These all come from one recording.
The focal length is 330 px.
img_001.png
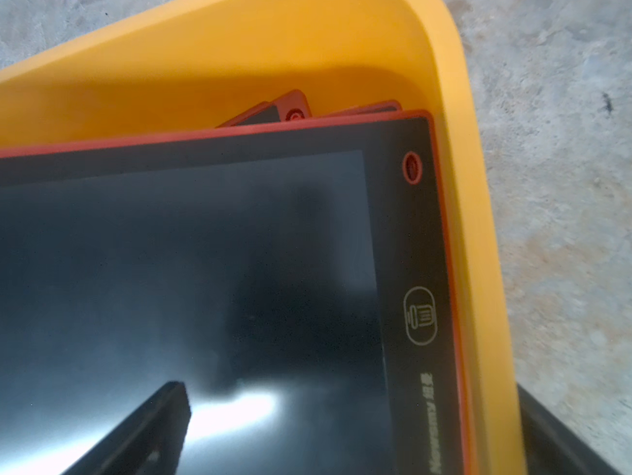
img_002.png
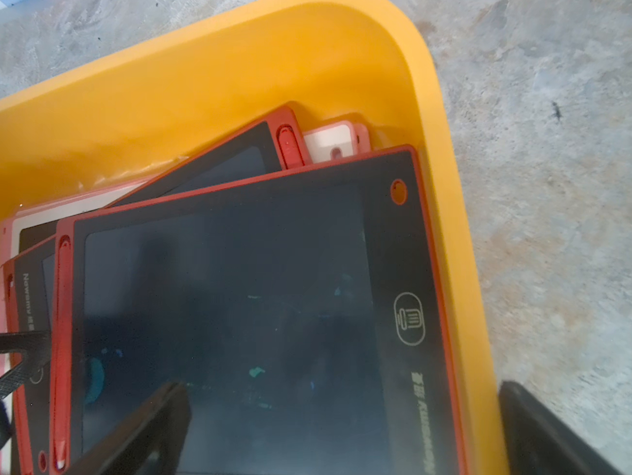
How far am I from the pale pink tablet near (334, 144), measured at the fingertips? 114 mm.
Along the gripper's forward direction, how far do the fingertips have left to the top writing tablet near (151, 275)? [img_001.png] 21 mm.
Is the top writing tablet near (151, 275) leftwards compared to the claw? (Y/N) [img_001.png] Y.
